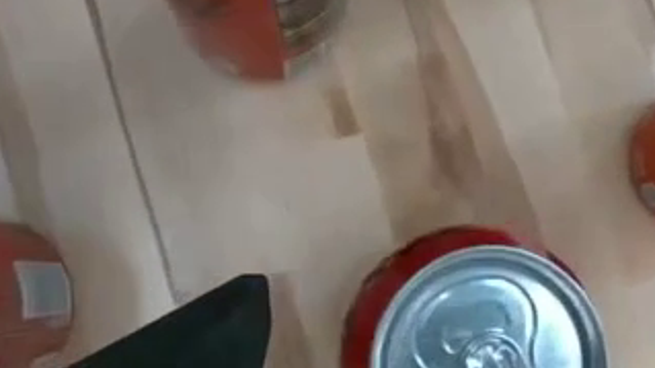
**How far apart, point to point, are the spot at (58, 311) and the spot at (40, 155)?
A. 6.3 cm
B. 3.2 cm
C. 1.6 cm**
A. 6.3 cm

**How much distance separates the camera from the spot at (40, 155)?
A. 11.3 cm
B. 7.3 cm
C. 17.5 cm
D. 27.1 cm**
D. 27.1 cm

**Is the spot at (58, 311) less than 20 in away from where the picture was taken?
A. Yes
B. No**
A. Yes

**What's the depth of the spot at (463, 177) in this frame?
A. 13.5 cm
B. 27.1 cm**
B. 27.1 cm

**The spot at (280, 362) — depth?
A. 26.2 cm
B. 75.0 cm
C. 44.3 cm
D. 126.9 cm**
A. 26.2 cm

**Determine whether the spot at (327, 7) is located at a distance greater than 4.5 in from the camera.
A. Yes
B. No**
A. Yes

